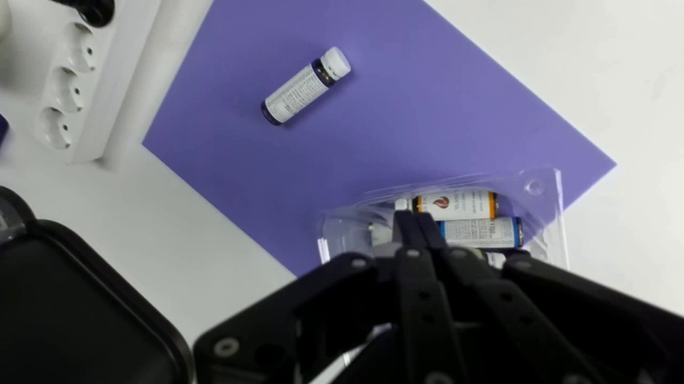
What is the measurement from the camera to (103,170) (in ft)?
1.38

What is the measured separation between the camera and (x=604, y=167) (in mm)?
290

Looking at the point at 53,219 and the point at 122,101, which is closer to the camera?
the point at 122,101

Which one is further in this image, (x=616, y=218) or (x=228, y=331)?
(x=616, y=218)

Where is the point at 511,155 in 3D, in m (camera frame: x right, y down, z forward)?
(0.130, -0.030, 0.305)

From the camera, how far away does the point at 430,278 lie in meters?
0.11

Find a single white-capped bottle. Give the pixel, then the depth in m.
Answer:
(300, 93), 0.310 m

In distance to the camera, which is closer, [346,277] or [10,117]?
[346,277]

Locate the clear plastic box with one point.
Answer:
(558, 226)

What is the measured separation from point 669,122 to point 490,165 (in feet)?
0.39

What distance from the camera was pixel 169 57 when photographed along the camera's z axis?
1.176 feet

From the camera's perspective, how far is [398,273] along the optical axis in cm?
11.3

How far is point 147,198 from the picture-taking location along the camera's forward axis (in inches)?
16.36

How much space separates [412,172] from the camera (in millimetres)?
330

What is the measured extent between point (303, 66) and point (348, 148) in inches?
3.06

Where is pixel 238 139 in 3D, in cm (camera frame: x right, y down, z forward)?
(-9.8, -5.1, 36.4)

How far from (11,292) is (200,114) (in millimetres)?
271

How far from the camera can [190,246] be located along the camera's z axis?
420 mm
